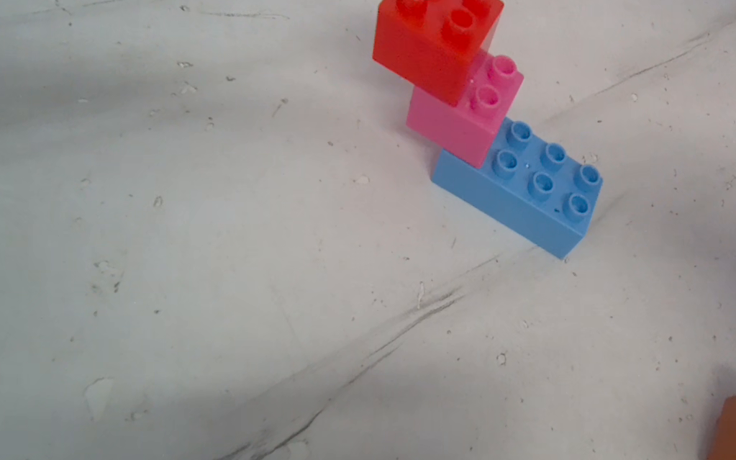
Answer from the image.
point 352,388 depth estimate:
16 centimetres
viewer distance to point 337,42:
23 centimetres
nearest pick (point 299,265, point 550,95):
point 299,265
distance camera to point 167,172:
19 centimetres
